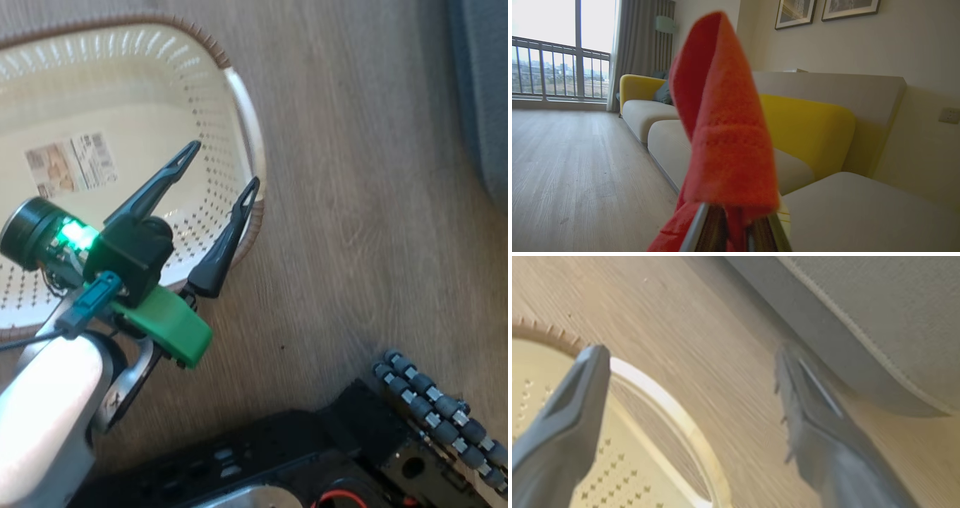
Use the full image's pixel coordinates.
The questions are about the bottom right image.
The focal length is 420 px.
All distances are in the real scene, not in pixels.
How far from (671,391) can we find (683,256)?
0.182 metres

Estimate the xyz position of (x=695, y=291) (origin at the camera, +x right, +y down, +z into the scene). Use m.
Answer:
(-0.050, -0.108, 0.487)

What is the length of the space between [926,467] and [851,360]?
0.200 metres

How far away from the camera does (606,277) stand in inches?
17.19

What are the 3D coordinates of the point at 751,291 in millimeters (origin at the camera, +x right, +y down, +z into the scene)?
(19, -117, 530)

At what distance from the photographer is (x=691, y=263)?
0.503 metres

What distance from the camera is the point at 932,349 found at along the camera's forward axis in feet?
1.224

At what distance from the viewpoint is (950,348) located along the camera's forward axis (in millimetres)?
364

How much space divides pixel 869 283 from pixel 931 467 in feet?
0.957

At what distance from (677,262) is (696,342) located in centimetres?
11.0

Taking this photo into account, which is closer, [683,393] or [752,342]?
[683,393]

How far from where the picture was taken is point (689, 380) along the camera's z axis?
17.22 inches

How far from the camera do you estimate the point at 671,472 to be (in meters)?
0.246

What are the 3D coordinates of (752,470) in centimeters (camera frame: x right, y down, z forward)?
(1.4, 8.5, 43.2)

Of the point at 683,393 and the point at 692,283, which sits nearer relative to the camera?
the point at 683,393

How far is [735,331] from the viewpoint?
0.493 meters

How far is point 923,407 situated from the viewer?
436mm

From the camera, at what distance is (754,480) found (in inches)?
16.86

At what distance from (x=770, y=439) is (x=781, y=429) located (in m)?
0.018

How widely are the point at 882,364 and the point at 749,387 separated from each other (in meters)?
0.141
